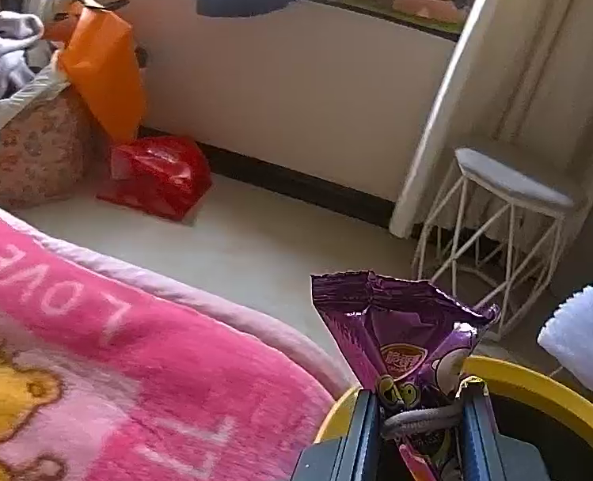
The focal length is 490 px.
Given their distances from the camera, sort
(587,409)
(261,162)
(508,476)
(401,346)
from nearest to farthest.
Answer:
1. (508,476)
2. (401,346)
3. (587,409)
4. (261,162)

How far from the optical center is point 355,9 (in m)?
1.312

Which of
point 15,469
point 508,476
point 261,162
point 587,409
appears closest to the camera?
point 508,476

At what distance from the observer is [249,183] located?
1.699 meters

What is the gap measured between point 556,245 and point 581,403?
81.7 cm

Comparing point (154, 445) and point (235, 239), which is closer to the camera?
point (154, 445)

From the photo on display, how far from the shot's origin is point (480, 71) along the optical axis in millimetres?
1101

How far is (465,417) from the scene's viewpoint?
4.10 inches

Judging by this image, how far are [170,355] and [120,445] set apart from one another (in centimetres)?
8.2

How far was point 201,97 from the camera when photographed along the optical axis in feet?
5.245

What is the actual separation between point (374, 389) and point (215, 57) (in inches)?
61.69

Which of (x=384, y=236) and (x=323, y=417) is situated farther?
(x=384, y=236)

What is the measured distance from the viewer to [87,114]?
140.3 cm

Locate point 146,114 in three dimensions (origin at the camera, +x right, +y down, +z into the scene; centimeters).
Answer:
(-55.7, -45.7, 168.2)

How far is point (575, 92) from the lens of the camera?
1.118 meters

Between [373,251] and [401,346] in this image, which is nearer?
[401,346]

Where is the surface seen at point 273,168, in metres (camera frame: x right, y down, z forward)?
(-0.082, -0.244, 1.648)

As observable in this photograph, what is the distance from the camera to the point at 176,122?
5.460ft

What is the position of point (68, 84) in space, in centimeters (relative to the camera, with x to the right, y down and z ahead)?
(-68.9, -46.0, 127.6)

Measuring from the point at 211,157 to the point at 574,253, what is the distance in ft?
4.096

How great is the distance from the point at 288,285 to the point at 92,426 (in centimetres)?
100.8

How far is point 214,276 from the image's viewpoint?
1.259m

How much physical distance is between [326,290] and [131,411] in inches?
9.05
